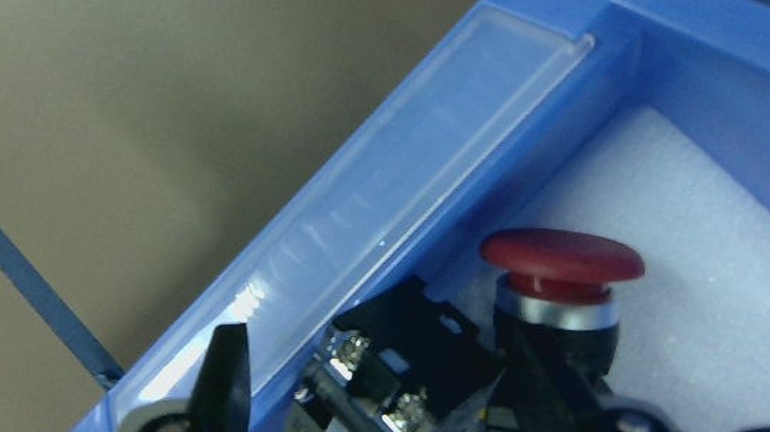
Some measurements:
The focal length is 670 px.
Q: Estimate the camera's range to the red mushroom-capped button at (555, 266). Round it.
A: 6 in
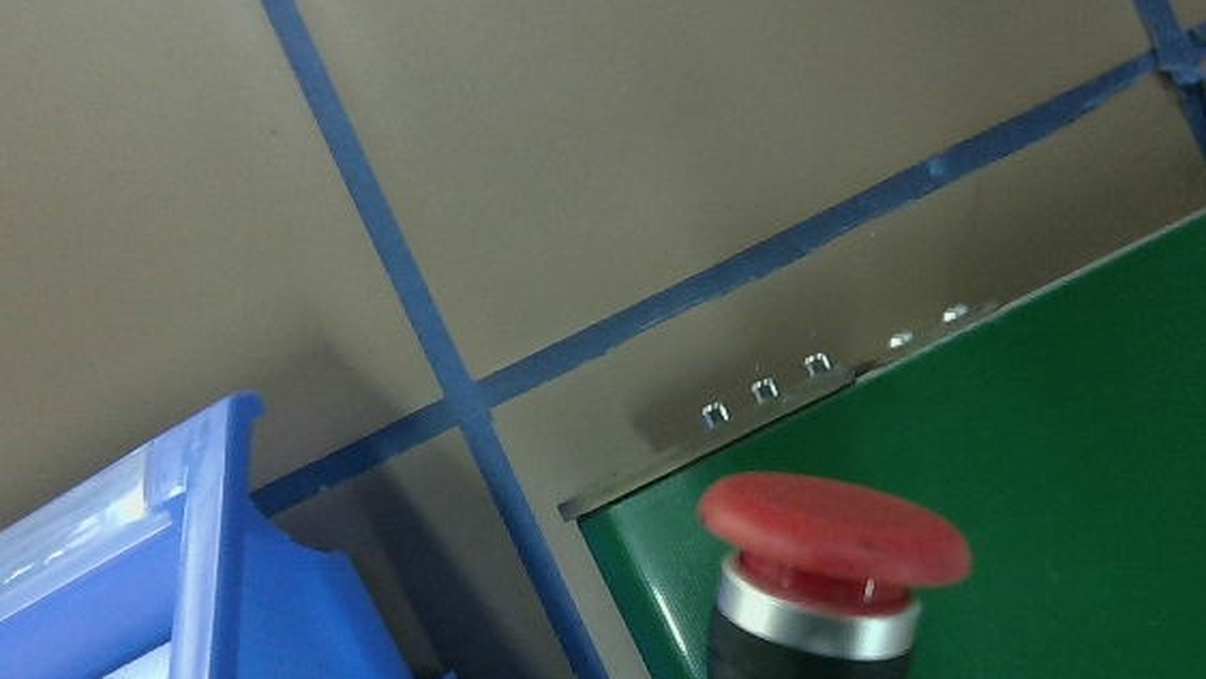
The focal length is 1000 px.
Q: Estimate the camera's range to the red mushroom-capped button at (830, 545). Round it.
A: 6 in
